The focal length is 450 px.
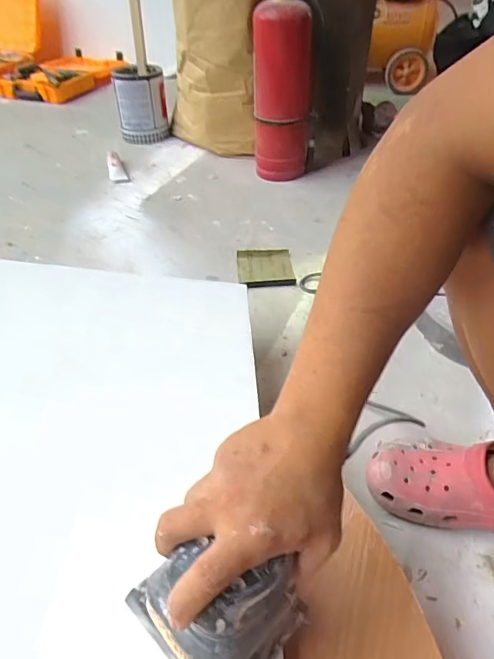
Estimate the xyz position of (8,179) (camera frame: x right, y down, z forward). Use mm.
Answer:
(-731, -459, 1378)

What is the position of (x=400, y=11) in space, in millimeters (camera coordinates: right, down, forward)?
(610, -1269, 1794)

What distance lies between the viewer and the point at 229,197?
120.4cm

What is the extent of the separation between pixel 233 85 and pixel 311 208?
0.481 meters

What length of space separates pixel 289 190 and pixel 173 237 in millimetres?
372

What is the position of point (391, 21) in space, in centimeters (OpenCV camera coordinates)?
(58.6, -124.9, 182.4)

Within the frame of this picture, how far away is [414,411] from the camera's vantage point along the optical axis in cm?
67.4

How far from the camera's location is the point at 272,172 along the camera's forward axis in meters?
1.267

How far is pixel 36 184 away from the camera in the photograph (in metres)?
1.388

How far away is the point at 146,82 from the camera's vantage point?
1469mm

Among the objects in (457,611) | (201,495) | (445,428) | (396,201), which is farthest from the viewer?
(445,428)

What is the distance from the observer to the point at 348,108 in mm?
1331

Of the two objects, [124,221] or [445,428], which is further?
[124,221]

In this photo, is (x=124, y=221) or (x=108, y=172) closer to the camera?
(x=124, y=221)

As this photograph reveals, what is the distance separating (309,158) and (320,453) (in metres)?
1.155

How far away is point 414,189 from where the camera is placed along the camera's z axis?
260 mm

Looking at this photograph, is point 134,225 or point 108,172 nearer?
point 134,225

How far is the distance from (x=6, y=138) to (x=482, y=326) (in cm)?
180.1

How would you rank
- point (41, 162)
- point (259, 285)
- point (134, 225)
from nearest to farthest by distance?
point (259, 285)
point (134, 225)
point (41, 162)

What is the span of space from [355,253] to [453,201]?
6.1 centimetres

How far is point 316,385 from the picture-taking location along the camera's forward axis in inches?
11.51

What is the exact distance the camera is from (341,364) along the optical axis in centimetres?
28.5

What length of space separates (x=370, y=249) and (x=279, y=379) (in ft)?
1.539
